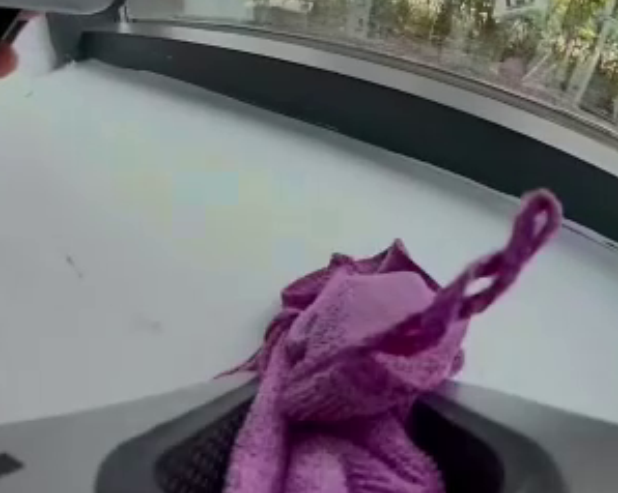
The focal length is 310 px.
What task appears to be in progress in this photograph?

Handling a cloth with a gripper

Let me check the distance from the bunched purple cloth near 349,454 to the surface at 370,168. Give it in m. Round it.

0.19

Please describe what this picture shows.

A bunched purple cloth with a hanging loop is positioned at the jaws of a gripper above a pale surface, with greenery visible through glass at the top.

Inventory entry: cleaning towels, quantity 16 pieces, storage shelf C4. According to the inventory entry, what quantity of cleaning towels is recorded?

16 pieces

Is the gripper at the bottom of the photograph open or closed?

Partly open, with material between its jaws

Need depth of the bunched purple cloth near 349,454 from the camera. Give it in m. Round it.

0.08

